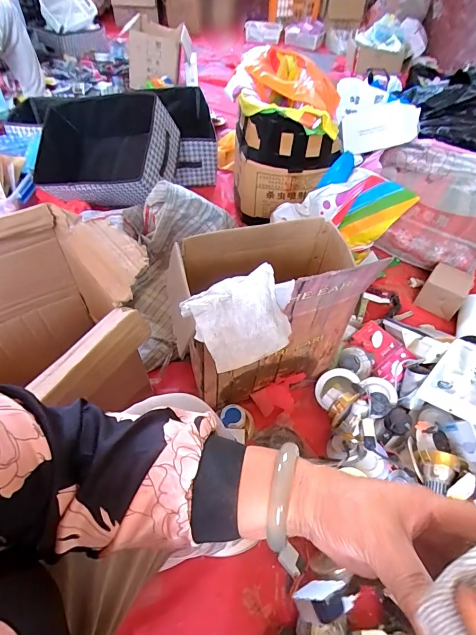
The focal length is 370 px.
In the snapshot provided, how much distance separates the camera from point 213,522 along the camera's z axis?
0.875 feet

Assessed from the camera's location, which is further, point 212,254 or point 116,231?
point 212,254

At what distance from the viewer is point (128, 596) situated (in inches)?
13.86

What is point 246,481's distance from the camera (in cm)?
27.1

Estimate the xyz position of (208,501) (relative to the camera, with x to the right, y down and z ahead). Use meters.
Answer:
(-0.021, 0.132, 0.266)

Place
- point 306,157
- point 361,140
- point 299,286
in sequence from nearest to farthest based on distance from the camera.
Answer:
point 299,286, point 306,157, point 361,140

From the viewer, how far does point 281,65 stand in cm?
127.8

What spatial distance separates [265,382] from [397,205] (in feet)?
2.428

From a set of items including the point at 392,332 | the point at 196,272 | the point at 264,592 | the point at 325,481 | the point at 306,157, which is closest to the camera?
the point at 325,481

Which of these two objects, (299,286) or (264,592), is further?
(264,592)

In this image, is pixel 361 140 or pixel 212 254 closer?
pixel 212 254

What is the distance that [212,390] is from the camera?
78.7 centimetres

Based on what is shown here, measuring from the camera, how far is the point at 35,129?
58.28 inches

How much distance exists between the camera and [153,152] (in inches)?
45.22

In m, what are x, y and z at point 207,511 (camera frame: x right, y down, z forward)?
(-0.022, 0.138, 0.264)

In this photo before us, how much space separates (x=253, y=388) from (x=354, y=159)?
2.871 feet

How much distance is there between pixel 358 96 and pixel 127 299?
1480 mm

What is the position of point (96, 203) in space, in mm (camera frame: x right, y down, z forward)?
(-513, -415, 1345)

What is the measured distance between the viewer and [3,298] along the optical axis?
0.711 m

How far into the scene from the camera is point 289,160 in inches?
43.00

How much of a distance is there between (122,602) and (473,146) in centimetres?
176.9

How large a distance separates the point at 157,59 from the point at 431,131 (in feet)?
4.664

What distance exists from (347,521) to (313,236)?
0.668 meters
